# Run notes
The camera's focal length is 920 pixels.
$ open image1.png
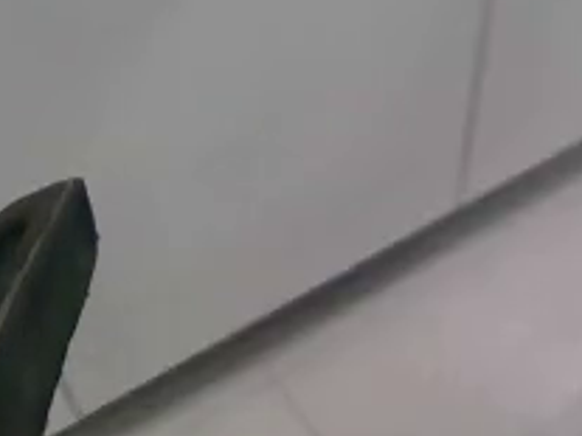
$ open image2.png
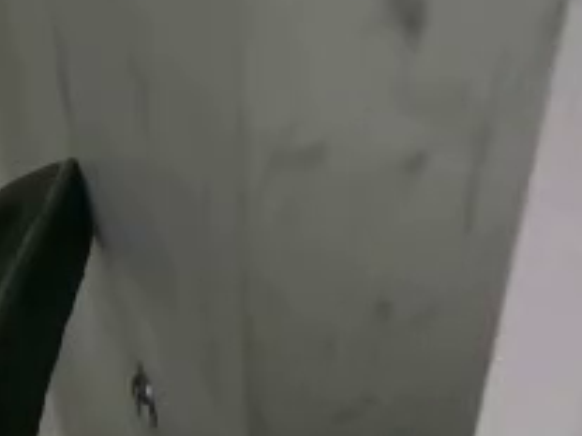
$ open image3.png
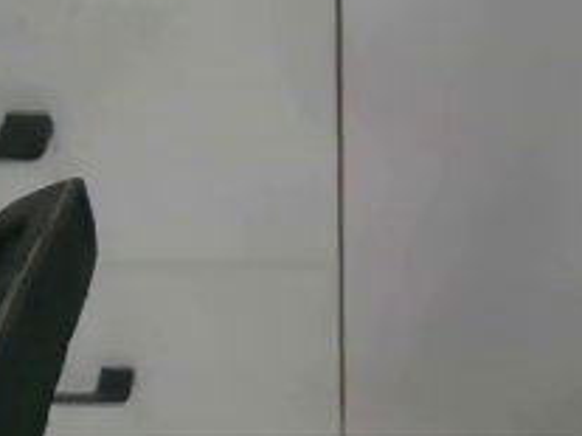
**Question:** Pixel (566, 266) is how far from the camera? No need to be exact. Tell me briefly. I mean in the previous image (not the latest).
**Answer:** Its depth is about 1.03 m.

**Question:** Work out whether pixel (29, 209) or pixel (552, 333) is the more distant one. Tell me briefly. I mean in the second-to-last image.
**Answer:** Looks like pixel (552, 333).

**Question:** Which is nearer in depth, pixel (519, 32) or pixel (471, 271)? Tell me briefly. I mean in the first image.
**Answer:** Pixel (519, 32), I think.

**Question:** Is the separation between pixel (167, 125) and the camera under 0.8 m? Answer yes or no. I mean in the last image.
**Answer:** Yes

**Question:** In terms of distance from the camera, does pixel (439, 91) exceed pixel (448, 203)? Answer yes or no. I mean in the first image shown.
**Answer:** No

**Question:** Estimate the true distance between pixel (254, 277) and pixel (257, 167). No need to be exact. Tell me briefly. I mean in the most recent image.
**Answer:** They're about 0.09 m apart.

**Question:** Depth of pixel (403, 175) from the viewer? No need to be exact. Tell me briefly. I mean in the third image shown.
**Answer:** Pixel (403, 175) sits about 0.47 m away.

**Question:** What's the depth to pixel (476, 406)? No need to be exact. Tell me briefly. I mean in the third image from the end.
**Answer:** I'd say 0.89 m.

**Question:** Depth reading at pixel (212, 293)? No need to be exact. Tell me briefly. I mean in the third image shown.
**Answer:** It's roughly 0.55 m from the lens.

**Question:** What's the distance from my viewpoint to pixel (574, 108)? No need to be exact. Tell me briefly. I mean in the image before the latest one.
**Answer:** It's about 1.30 m away.

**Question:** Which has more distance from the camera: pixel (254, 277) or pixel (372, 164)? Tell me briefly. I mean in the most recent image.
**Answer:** Probably pixel (254, 277).

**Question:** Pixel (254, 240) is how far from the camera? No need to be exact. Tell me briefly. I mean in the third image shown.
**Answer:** Roughly 0.51 m from the viewpoint.

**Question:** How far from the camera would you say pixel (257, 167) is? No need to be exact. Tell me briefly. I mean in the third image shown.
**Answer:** Around 0.46 m.

